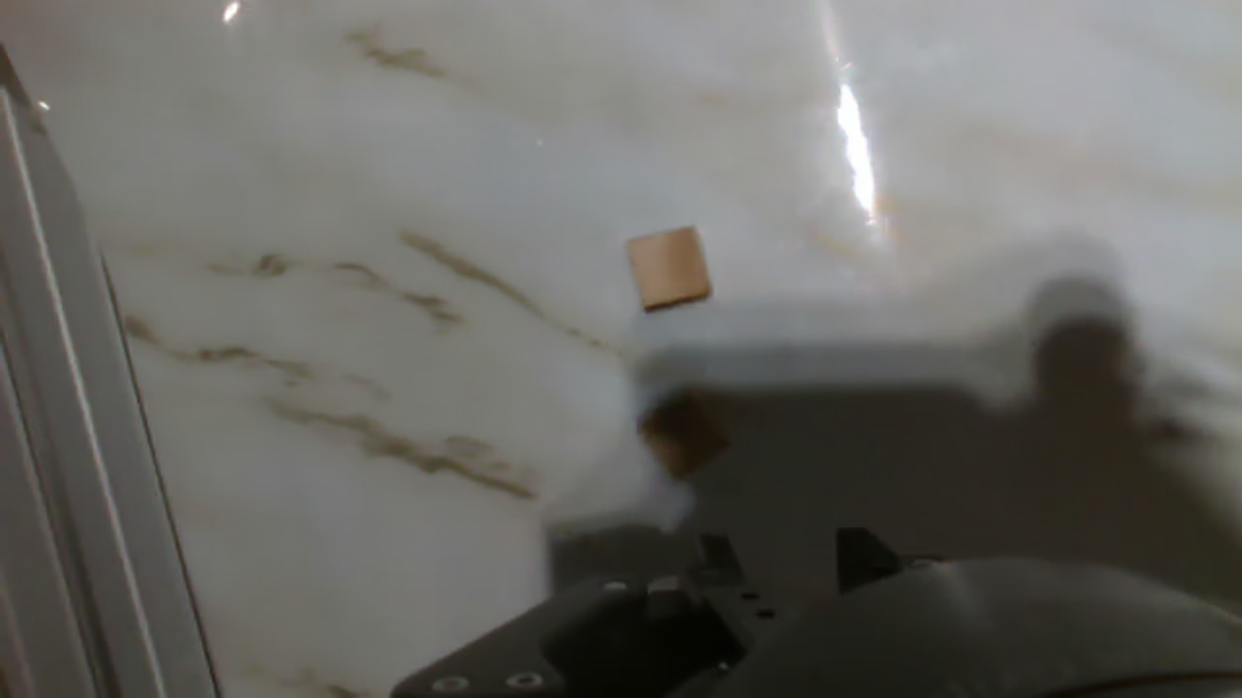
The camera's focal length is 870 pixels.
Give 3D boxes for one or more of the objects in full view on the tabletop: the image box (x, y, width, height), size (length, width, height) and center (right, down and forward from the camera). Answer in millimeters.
- wooden block: [638, 390, 90, 89]; [21, 19, 19]; [19, 24, 256] mm

